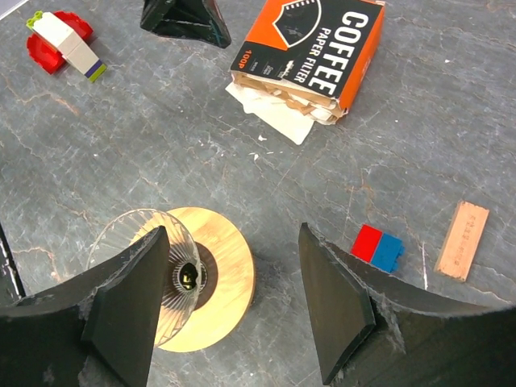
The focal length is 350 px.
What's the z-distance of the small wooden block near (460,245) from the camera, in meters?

0.327 meters

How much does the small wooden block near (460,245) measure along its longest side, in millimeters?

75 millimeters

